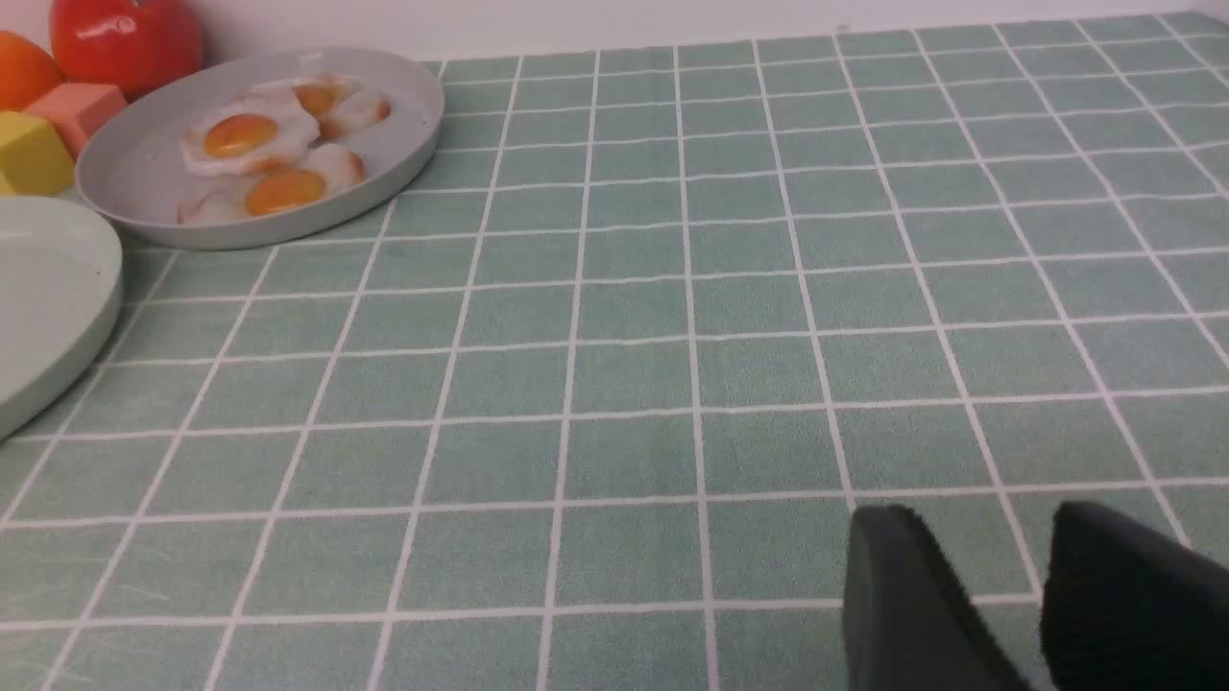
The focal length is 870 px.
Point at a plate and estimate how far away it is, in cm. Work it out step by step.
Pixel: (134, 180)
Edge pixels: (79, 189), (441, 112)
Apparent size = sqrt((441 - 79)**2 + (189 - 112)**2) = 370 px
Real size ~ 18.0 cm
Depth = focal length * real size / apparent size = 870 * 18.0 / 370 = 42.3 cm
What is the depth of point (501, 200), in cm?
42.7
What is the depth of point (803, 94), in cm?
48.1
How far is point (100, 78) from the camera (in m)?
0.48
